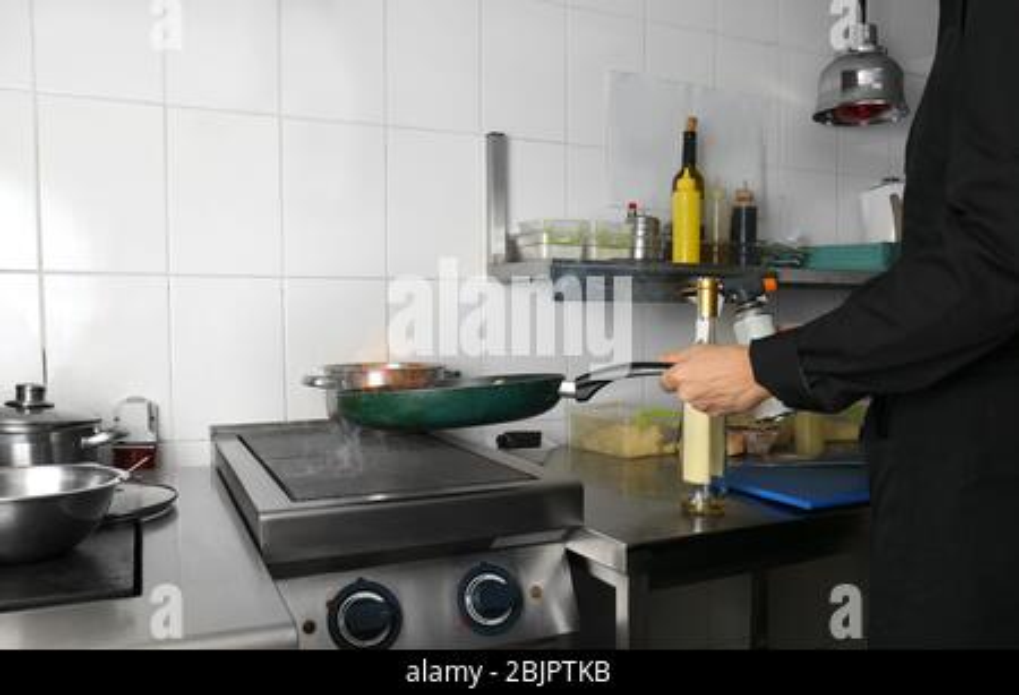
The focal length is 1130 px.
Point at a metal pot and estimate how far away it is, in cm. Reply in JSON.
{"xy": [374, 379], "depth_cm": 169.2}
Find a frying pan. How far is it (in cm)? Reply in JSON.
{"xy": [478, 399], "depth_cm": 148.8}
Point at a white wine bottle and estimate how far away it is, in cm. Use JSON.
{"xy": [700, 422], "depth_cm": 154.5}
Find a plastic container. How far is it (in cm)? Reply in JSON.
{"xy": [626, 431], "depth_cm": 193.5}
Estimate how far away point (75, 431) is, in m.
1.506
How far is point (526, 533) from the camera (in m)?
1.415
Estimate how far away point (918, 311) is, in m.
1.233
